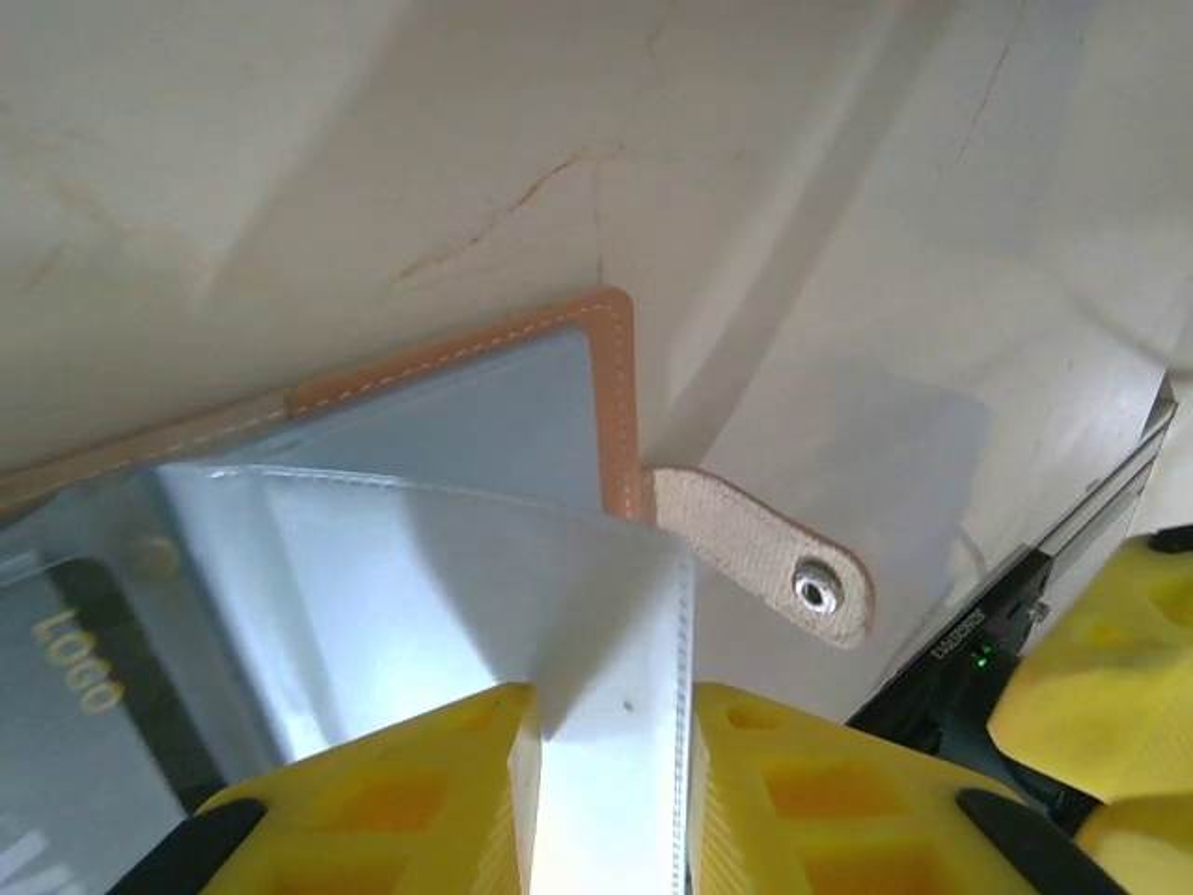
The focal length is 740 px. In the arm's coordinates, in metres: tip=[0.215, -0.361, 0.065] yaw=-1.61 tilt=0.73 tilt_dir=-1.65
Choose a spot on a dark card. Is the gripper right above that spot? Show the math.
Dark card: at (66, 774)
Where the gripper would land: (609, 719)
Gap right in the picture: about -0.054 m
Gap up in the picture: about 0.002 m
Picture right, in the arm's axes = (cos(yaw), sin(yaw)) = (cos(-1.61), sin(-1.61)) = (-0.039, -0.999)
Picture up, in the arm's axes = (-sin(yaw), cos(yaw)) = (0.999, -0.039)
Move = gap right * picture right + gap up * picture up = -0.054 * (-0.039, -0.999) + 0.002 * (0.999, -0.039) = (0.004, 0.054) m
Goal = tip + move = (0.215, -0.361) + (0.004, 0.054) = (0.219, -0.307) m
Length of the move = sqrt(0.004^2 + 0.054^2) = 0.054 m
Lined up (within 0.02 m)? 0.054 >= 0.02, so no
